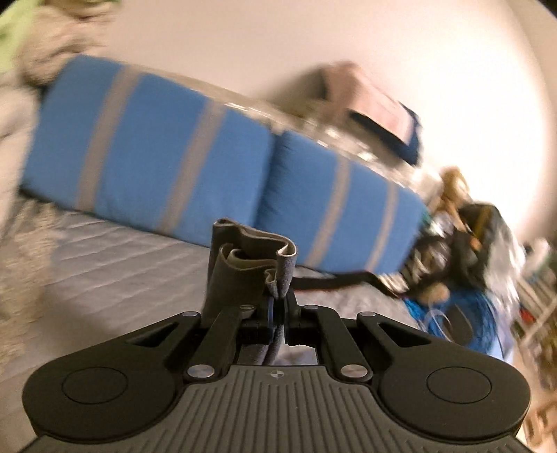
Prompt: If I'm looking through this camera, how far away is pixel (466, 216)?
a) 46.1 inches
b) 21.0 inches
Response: a

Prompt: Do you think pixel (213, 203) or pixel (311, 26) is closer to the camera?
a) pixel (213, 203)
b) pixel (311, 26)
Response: a

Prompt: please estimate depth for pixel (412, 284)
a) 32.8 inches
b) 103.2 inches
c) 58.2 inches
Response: a

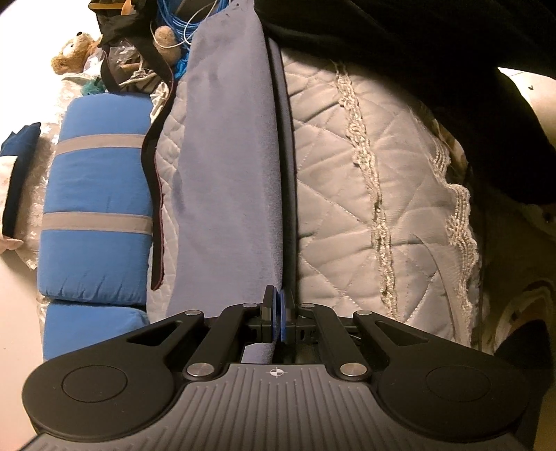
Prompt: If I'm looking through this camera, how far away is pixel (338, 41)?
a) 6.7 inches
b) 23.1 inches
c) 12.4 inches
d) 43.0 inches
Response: a

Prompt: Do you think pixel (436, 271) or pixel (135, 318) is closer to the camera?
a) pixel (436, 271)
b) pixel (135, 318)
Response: a

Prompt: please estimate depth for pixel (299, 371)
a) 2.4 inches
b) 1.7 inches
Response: a

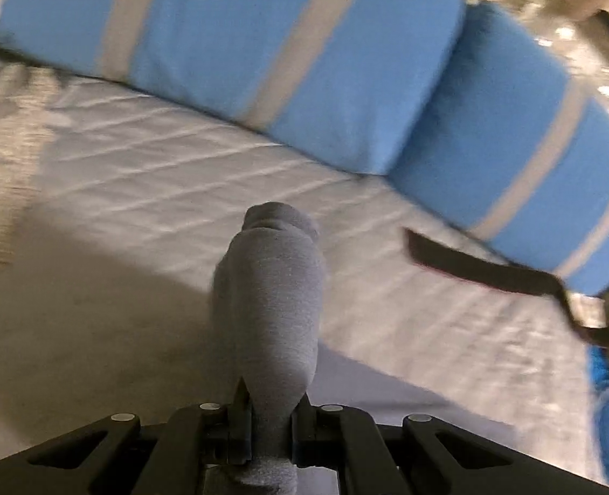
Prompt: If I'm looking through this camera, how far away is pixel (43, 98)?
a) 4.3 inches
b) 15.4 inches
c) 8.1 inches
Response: b

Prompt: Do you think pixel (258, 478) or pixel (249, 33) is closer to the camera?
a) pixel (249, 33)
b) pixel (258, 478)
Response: b

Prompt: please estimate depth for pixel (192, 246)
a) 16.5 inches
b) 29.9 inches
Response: a

